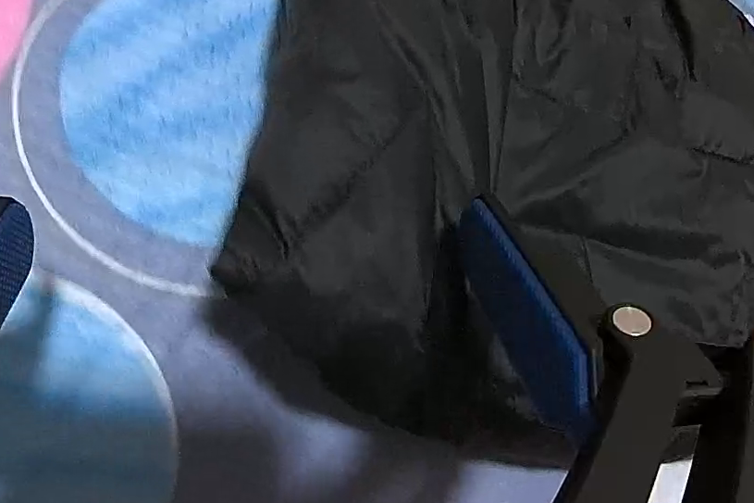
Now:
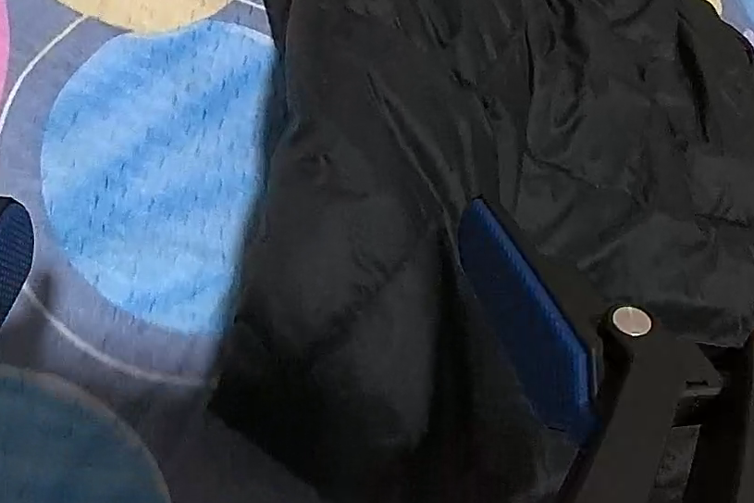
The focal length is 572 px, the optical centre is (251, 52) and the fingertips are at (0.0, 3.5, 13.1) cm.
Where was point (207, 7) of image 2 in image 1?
out of view
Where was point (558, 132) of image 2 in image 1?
[544, 63]
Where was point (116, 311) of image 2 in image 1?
[126, 220]
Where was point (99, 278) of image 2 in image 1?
[111, 189]
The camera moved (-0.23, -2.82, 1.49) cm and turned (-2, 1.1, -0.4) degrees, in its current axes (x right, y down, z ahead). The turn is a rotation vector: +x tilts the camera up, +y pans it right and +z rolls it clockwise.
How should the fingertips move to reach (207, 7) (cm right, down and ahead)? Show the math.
Same point in image 1: out of view, so can't triangulate
Estimated depth ≈ 21.0 cm
Right of the camera = (x - centre x) × depth / focal length = (207 - 251) × 21.0 / 572 = -1.6 cm
Down from the camera = (y - centre y) × depth / focal length = (7 - 52) × 21.0 / 572 = -1.7 cm
Offset = (right, down, depth) - fingertips = (-1.6, -1.7, 21.0) - (0.0, 3.5, 13.1) = (-1.6, -5.2, 7.9) cm
If I closed now, would that point be between the fingertips? no
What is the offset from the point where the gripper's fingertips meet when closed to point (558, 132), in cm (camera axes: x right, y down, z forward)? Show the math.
Same point in image 1: (544, 63)
Lens distortion: too large to triangulate
Estimated depth ≈ 17.6 cm
Right of the camera ≈ 10.6 cm
Down from the camera ≈ 2.8 cm
Offset = (right, down, depth) - fingertips = (10.6, 2.8, 17.6) - (0.0, 3.5, 13.1) = (10.6, -0.7, 4.5) cm
If I closed now, would that point be between the fingertips? no
